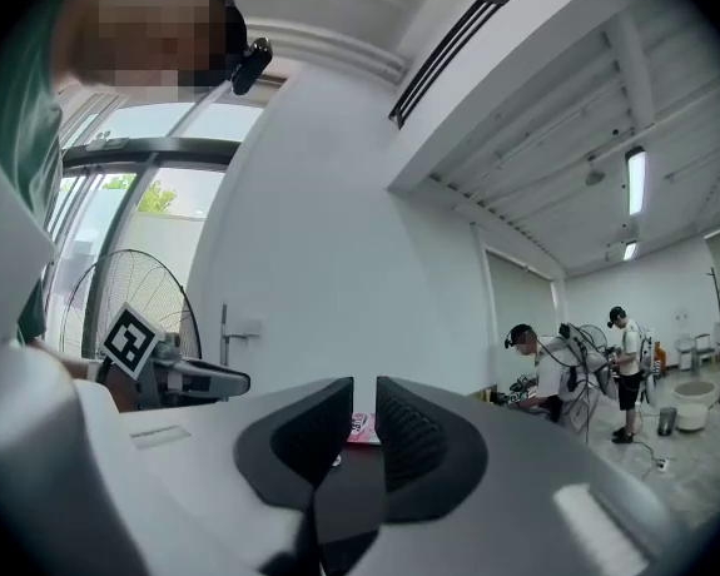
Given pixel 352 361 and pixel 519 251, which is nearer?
pixel 352 361

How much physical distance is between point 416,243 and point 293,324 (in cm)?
107.0

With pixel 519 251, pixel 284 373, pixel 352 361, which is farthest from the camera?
pixel 519 251

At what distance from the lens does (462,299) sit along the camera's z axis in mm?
1496

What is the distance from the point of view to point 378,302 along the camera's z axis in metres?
1.171

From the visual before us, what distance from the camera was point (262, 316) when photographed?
90.1 cm

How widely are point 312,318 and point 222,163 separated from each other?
1.479 metres

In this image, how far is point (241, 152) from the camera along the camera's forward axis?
1.045 meters

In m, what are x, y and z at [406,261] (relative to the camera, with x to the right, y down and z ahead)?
(0.337, -0.196, 1.339)

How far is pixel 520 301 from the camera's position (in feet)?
7.395

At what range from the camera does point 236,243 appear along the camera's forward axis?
0.926 meters

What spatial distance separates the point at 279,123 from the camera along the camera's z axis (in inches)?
47.77

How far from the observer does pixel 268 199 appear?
1.050 meters

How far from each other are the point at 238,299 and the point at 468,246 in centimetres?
198.7

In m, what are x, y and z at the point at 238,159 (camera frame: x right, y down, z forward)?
(-0.846, -0.880, 1.027)

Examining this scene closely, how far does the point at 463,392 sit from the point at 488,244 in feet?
5.835

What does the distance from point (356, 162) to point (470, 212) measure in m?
1.320

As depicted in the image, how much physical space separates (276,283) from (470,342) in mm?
1524

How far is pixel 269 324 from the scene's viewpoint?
35.66 inches

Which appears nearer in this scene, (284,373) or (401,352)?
(284,373)

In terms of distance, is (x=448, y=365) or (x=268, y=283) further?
(x=448, y=365)

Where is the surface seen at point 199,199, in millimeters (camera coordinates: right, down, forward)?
(-1233, -668, 1121)

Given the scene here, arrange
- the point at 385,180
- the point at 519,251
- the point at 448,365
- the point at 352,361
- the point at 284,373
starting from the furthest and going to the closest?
the point at 519,251
the point at 385,180
the point at 448,365
the point at 352,361
the point at 284,373
